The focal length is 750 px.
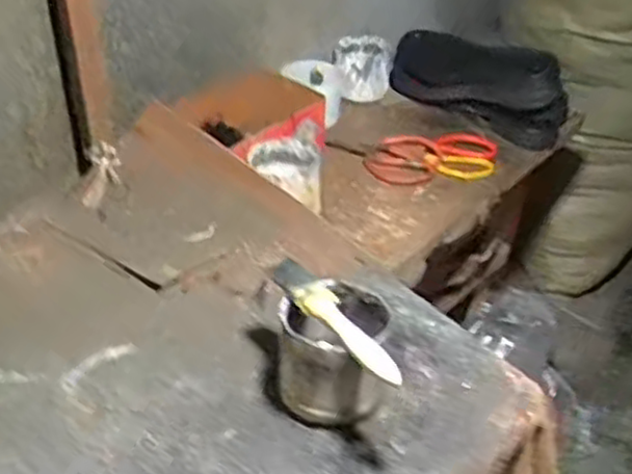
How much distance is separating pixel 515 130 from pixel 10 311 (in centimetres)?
79.1

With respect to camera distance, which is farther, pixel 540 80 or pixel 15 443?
pixel 540 80

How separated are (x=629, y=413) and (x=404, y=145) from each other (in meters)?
0.683

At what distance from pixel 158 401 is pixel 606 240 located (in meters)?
1.243

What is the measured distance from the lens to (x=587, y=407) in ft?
4.513

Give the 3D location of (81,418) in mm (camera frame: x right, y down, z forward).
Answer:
(-195, 151, 640)

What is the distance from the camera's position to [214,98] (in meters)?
1.098

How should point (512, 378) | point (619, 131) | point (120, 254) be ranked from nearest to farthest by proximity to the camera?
1. point (512, 378)
2. point (120, 254)
3. point (619, 131)

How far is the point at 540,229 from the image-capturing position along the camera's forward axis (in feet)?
5.185

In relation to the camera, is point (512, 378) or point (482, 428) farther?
point (512, 378)

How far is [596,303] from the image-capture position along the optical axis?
5.392 feet

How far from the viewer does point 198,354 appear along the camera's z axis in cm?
69.8

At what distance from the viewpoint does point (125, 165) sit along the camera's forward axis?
892mm

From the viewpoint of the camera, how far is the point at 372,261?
871mm

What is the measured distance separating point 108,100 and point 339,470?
1.651 ft

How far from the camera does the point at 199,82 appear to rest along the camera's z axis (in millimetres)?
1080

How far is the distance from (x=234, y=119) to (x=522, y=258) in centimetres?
77.3

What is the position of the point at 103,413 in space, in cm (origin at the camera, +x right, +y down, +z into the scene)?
(-17.8, 14.8, 64.3)

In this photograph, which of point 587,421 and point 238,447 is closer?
point 238,447

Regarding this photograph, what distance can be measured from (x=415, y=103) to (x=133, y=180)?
1.812ft

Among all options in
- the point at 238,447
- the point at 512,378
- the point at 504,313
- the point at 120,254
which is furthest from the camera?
the point at 504,313

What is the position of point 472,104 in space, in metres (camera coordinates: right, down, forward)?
(0.247, -0.210, 1.183)

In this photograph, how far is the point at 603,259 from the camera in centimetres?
162.9
